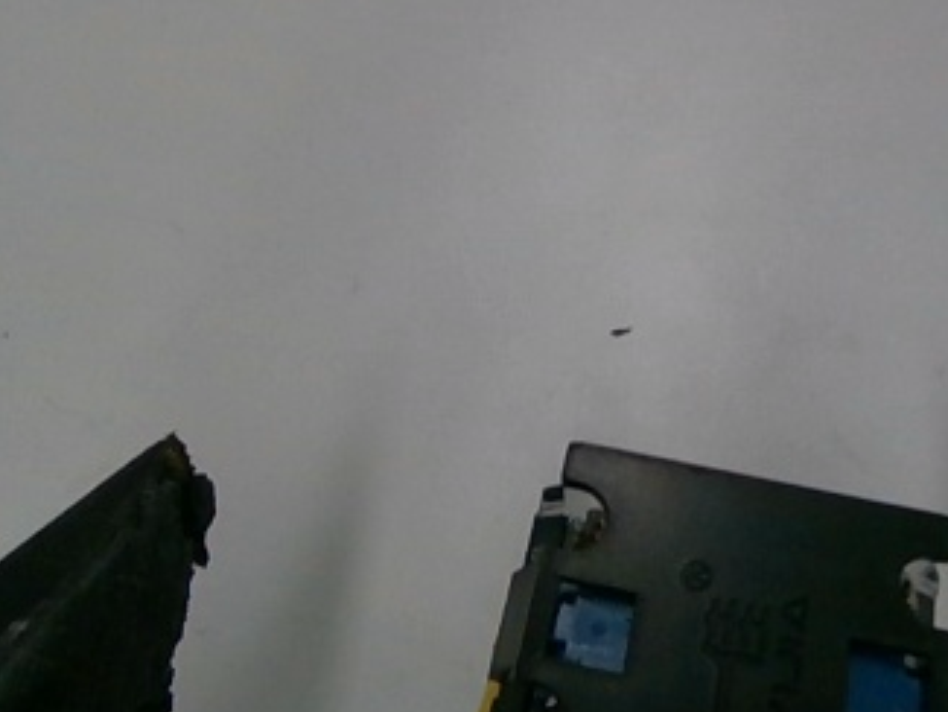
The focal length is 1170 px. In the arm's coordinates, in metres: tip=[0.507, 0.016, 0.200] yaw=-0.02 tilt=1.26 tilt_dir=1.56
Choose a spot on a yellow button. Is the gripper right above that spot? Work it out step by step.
Yellow button: at (719, 678)
Where the gripper would land: (659, 487)
Offset right in the image: about 0.003 m
Offset up in the image: about -0.018 m
Image right, in the arm's axes = (cos(yaw), sin(yaw)) = (cos(-0.02), sin(-0.02)) = (1.000, -0.020)
Image up, in the arm's axes = (-sin(yaw), cos(yaw)) = (0.020, 1.000)
Move = offset right * image right + offset up * image up = 0.003 * (1.000, -0.020) + (-0.018) * (0.020, 1.000) = (0.003, -0.018) m
Goal = tip + move = (0.507, 0.016) + (0.003, -0.018) = (0.510, -0.002) m
Length of the move = sqrt(0.003^2 + (-0.018)^2) = 0.018 m
Lined up (within 0.02 m)? 0.018 < 0.02, so yes
